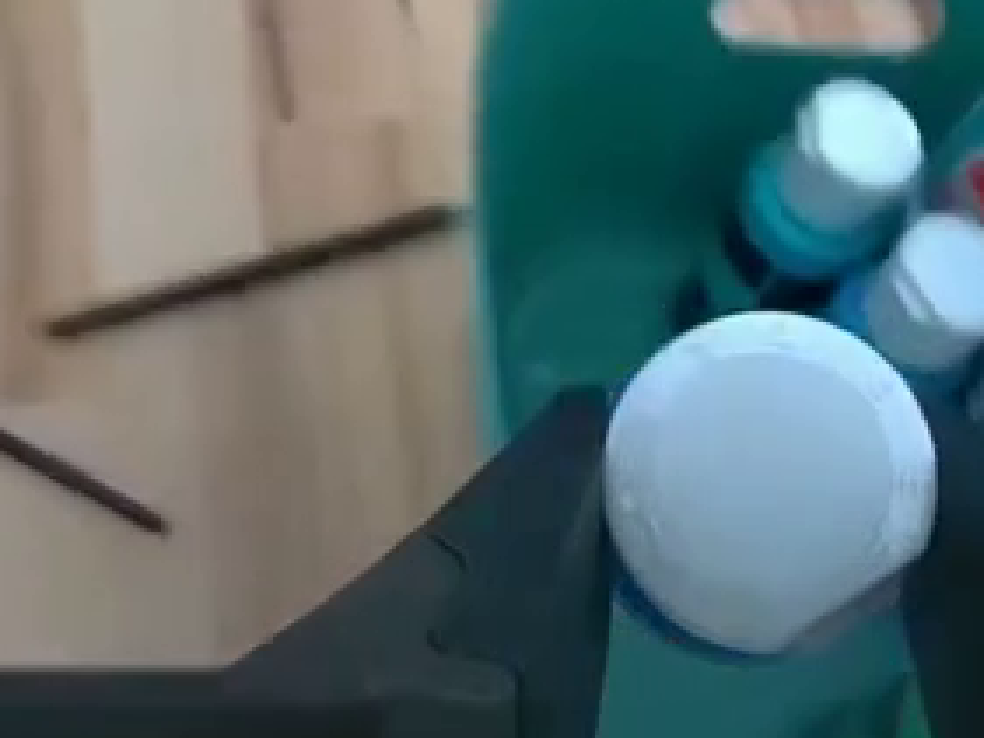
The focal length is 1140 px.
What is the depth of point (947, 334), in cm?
22.6
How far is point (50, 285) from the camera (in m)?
0.277
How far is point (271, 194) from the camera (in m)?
0.306
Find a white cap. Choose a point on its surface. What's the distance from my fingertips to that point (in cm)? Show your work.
Where the fingertips would meet: pixel (767, 466), depth ≈ 10.9 cm
White cap: pixel (772, 477), depth ≈ 9.0 cm
Ahead = object depth - fingertip depth = 9.0 - 10.9 = -1.9 cm
Right of the fingertips ≈ -0.1 cm
Down from the fingertips ≈ -0.2 cm
Distance = √(ahead² + right² + down²) = √((-1.9)² + (-0.1)² + (-0.2)²) = 1.9 cm
